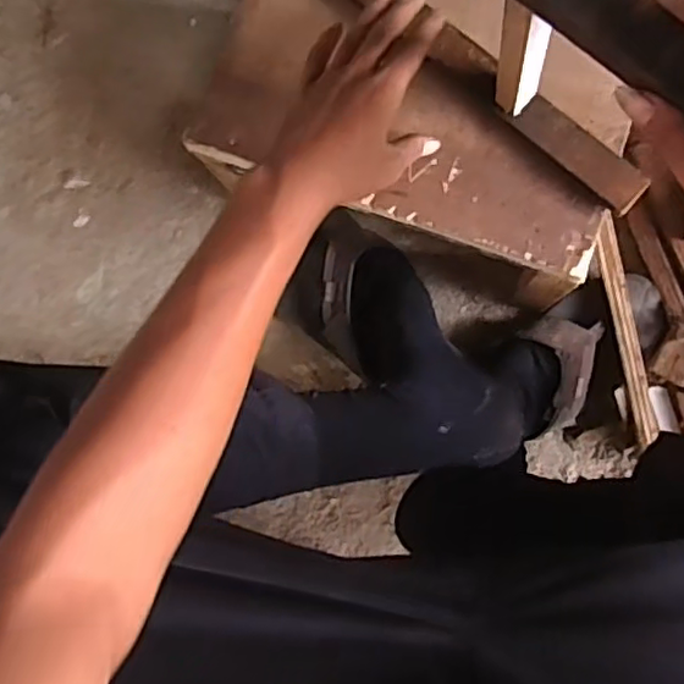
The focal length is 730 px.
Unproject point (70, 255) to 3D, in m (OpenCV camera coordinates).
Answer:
(-0.286, -0.100, 0.789)

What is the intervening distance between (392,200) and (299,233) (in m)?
0.13

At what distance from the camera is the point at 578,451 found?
746 mm

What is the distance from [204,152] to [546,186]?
26.3 centimetres

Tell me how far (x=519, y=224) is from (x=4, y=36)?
64.3 cm

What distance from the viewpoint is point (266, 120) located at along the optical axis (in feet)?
1.81

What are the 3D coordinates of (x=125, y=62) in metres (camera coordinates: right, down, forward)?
(-0.240, -0.317, 0.794)

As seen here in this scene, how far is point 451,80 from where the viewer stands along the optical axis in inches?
20.87

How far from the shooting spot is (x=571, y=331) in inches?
26.42

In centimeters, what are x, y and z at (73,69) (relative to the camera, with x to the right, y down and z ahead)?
(-29.9, -31.3, 80.4)

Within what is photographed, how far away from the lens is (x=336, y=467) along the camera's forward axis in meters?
0.59

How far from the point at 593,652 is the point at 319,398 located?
10.31 inches

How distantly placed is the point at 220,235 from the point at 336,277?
0.30 m

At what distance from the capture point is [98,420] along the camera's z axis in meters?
0.35

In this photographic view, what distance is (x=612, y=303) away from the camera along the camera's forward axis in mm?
670

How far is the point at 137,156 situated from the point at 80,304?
6.61 inches

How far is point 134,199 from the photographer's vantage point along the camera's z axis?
78.1 centimetres

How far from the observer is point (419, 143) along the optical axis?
500mm
